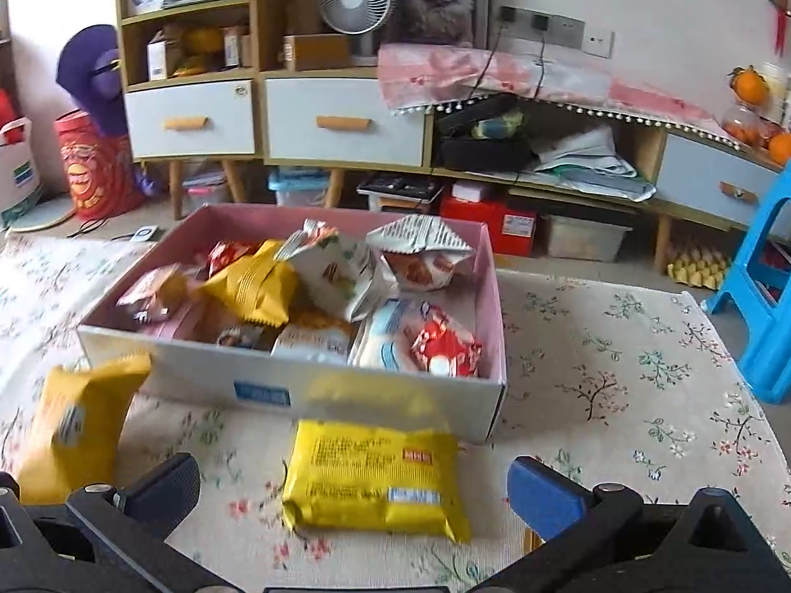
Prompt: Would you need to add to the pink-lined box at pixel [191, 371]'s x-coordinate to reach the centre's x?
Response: Yes.

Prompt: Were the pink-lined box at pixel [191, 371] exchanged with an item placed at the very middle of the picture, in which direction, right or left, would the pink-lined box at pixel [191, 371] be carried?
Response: Right.

